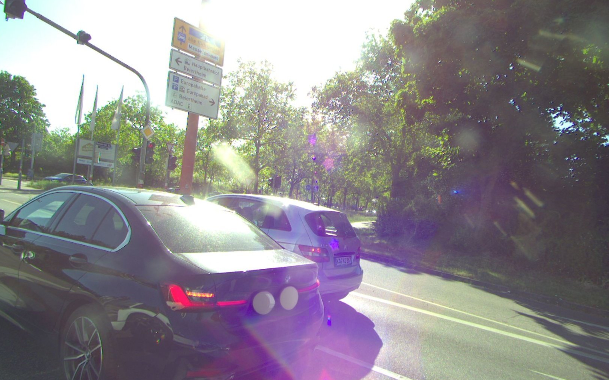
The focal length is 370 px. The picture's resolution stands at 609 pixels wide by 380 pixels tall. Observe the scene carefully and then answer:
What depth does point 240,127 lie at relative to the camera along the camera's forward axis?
41416mm

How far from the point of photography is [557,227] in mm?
12248

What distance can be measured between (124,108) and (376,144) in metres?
27.7

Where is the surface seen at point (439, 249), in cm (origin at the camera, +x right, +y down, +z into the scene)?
(534, 225, 1434)

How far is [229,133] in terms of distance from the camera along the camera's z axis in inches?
1311

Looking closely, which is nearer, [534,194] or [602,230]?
[602,230]

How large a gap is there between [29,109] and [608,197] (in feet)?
221

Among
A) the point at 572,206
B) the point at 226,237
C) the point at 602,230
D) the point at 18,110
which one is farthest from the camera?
the point at 18,110

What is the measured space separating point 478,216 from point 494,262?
284cm

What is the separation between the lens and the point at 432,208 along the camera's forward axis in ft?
50.3

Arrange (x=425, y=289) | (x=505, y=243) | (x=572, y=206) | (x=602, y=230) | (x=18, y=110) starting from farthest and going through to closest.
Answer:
(x=18, y=110) → (x=572, y=206) → (x=505, y=243) → (x=602, y=230) → (x=425, y=289)

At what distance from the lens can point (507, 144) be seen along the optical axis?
1173 centimetres

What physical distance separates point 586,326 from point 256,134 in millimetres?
31417

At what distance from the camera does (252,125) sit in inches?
1519

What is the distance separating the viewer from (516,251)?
1236 cm

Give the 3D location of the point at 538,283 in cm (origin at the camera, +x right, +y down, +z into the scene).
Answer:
(682, 263, 1043)

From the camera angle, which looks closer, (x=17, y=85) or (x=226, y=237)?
(x=226, y=237)

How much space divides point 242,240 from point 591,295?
10.6 m

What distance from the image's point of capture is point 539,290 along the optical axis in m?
9.49

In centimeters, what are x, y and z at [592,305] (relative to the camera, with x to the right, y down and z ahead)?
(682, 263, 841)

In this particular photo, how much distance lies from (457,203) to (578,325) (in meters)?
11.1

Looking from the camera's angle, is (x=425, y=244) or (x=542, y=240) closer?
(x=542, y=240)

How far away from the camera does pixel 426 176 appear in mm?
15929
